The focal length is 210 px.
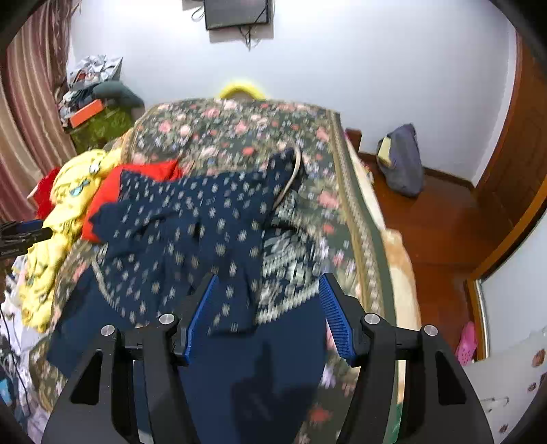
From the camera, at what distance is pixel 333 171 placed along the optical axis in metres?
0.503

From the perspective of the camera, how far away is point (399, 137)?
107.8 centimetres

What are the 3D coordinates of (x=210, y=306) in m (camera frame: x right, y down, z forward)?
(-0.028, 0.040, 0.096)

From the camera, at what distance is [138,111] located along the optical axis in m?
1.341

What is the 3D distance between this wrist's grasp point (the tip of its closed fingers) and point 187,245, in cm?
13.4

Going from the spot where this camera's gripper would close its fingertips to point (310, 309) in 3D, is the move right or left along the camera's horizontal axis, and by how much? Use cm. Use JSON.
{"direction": "right", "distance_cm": 5.3}

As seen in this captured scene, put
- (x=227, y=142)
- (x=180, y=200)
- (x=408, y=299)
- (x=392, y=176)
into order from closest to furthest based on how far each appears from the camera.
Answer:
(x=408, y=299) → (x=180, y=200) → (x=227, y=142) → (x=392, y=176)

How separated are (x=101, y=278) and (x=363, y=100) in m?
1.540

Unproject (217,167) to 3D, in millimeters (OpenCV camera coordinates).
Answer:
(-118, -140, 476)

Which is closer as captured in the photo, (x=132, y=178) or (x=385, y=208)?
(x=132, y=178)

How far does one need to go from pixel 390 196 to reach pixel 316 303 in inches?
48.06

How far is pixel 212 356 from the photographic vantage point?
19.7cm

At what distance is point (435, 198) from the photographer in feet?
3.846

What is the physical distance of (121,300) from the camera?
0.702ft

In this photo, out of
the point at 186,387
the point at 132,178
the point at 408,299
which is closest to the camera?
the point at 186,387

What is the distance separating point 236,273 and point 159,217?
6.45 inches

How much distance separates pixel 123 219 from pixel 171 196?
0.102 metres

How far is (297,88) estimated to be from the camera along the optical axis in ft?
3.739

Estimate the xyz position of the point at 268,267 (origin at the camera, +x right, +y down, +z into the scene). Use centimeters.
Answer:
(0.2, 5.7, 28.4)

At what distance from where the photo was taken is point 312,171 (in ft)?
1.644

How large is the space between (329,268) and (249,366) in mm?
167

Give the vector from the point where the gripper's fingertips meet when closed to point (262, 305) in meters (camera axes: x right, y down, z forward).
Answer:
(-0.006, 0.063, 0.122)

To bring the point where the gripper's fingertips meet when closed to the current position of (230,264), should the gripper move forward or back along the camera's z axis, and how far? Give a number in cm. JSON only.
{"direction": "forward", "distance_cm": 11.4}

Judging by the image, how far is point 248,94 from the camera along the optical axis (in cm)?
119.5

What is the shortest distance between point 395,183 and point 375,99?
1.895ft

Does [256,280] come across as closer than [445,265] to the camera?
Yes

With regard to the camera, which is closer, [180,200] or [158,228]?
[158,228]
